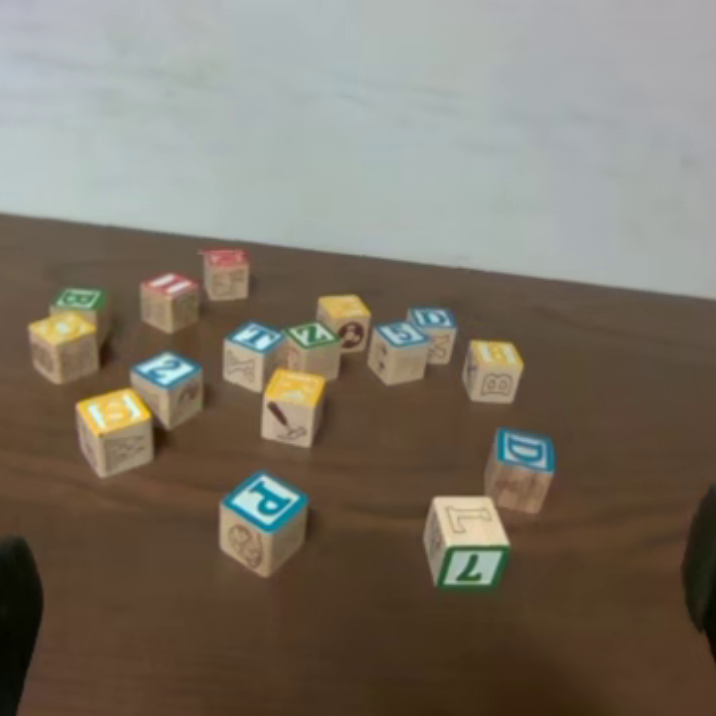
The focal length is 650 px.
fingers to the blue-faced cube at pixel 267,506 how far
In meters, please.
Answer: Around 0.205 meters
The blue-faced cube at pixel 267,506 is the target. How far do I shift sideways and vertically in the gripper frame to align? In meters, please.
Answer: Left: 0.041 meters and down: 0.113 meters
